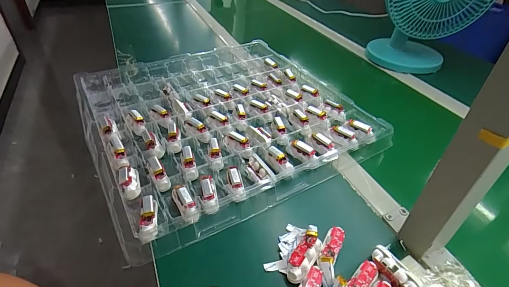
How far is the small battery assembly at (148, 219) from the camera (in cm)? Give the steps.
Edges: (149, 195), (147, 242)
Physical size ≈ 6.0 cm
Size in pixels = sqrt((149 - 147)^2 + (242 - 195)^2) = 47 px
Focal length ≈ 290 px
Depth = focal length * physical size / size in pixels = 290 * 6.0 / 47 = 37.0 cm
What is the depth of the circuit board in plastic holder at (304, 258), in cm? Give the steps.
Edges: (317, 232), (287, 279)
Physical size ≈ 6.7 cm
Size in pixels = sqrt((317 - 287)^2 + (279 - 232)^2) = 56 px
Depth = focal length * physical size / size in pixels = 290 * 6.7 / 56 = 34.7 cm
